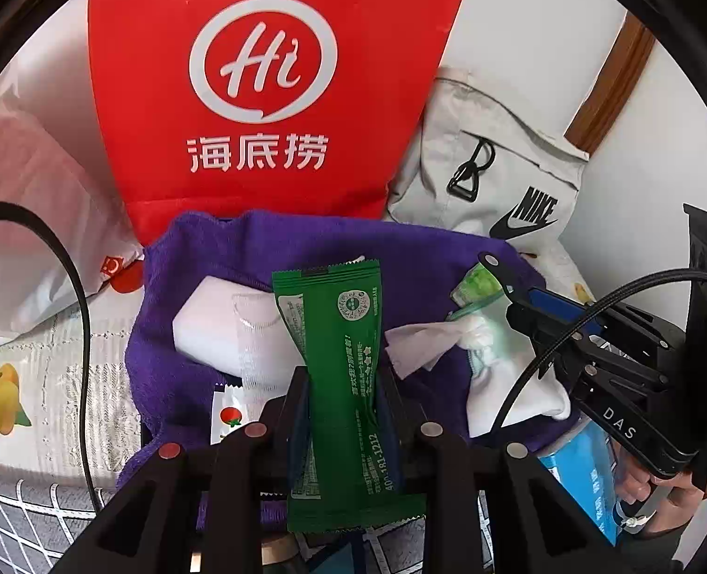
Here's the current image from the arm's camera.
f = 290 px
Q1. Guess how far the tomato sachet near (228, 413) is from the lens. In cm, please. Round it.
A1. About 13 centimeters from the camera.

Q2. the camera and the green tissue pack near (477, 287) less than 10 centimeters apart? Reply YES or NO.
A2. NO

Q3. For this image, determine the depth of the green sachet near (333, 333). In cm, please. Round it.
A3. About 12 centimeters.

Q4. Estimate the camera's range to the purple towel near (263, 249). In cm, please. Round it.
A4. The depth is 21 centimeters.

